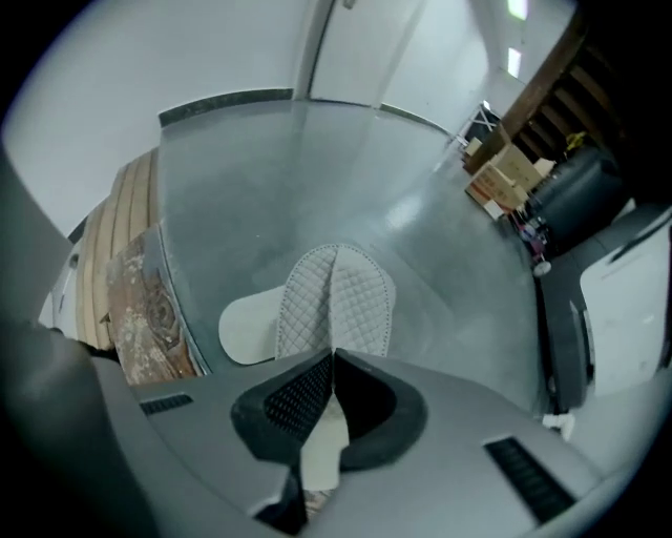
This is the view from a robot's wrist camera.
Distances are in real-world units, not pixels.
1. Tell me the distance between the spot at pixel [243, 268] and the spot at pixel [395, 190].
18 inches
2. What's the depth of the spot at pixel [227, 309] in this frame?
8 inches
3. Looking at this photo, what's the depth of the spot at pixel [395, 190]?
17 inches
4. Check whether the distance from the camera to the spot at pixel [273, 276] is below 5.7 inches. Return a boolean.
false
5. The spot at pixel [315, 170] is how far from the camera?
15 inches
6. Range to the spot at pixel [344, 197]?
14 inches
